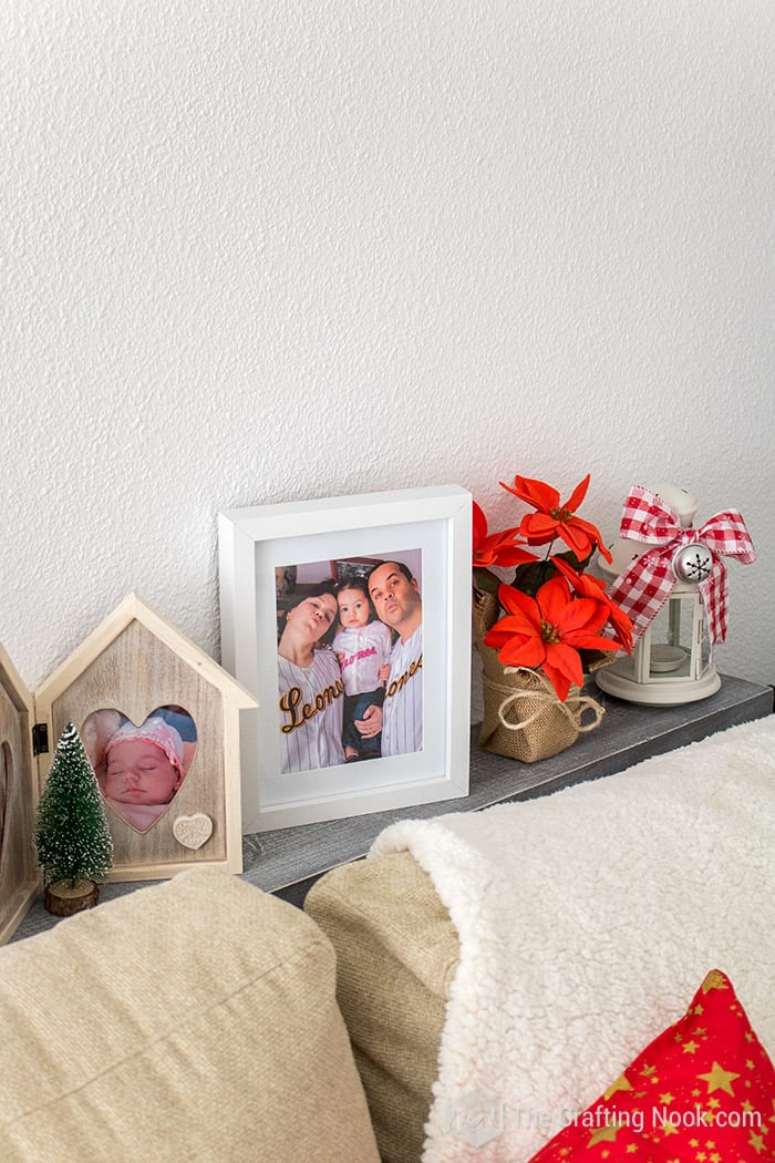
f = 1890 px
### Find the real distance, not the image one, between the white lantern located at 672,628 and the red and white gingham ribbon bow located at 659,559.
0.4 ft.

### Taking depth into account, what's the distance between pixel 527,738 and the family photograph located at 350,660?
0.6 ft.

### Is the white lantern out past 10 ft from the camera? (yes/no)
No.

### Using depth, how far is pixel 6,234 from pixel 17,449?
0.5 ft.

